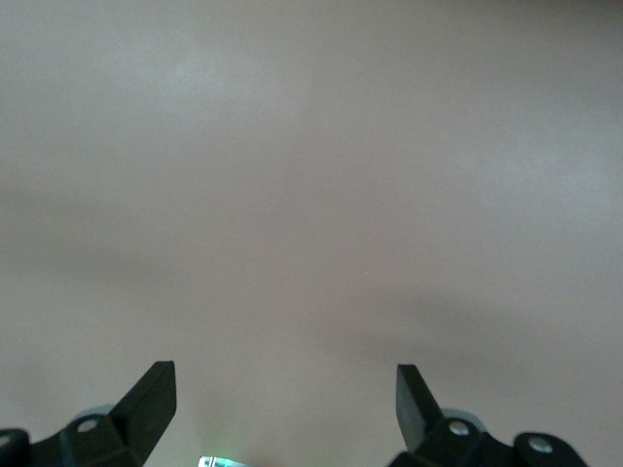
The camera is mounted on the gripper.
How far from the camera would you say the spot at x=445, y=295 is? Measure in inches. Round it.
23 in

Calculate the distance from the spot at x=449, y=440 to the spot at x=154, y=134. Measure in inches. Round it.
22 in

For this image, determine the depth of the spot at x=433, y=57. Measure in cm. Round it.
52 cm

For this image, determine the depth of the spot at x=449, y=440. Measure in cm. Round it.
10 cm

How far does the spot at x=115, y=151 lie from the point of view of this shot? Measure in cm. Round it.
56 cm

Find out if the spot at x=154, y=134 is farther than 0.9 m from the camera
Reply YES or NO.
NO

